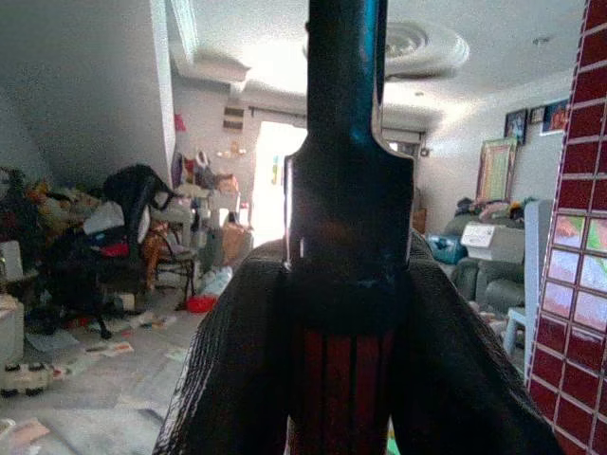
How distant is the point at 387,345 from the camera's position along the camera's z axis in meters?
0.065

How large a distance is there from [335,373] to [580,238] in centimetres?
57.7

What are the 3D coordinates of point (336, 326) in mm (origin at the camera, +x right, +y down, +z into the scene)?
(5, 17, 64)

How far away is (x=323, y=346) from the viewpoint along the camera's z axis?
0.066 metres

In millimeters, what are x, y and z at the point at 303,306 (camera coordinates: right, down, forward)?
(-1, 14, 66)

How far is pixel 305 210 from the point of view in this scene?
64 mm

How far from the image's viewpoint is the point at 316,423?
7.3 centimetres

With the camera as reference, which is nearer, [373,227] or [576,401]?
[373,227]

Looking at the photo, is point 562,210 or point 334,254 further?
point 562,210

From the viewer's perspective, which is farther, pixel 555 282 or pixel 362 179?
pixel 555 282

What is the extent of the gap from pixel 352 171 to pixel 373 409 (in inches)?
1.67

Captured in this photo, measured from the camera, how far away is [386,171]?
6.1 centimetres

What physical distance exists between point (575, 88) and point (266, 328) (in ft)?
2.117

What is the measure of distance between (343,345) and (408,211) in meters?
0.025

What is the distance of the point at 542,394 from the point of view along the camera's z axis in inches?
21.95

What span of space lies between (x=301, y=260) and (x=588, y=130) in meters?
0.600

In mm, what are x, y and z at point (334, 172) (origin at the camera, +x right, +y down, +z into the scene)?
(4, -8, 62)

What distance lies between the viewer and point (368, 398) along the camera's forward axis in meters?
0.068

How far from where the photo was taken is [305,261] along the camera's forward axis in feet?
0.214

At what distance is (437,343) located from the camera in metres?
0.059

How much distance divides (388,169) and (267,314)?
31 mm
